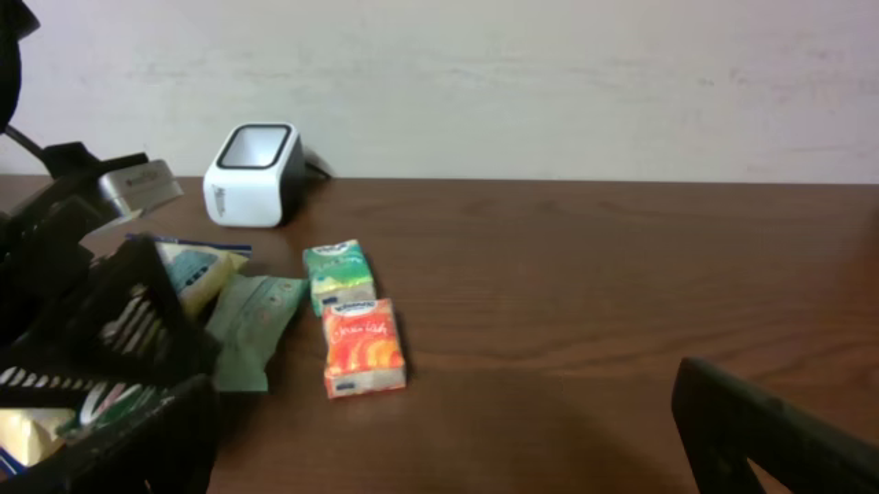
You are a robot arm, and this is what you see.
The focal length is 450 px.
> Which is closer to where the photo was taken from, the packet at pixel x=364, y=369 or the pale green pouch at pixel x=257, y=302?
the packet
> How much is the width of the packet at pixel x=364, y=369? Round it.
around 5 cm
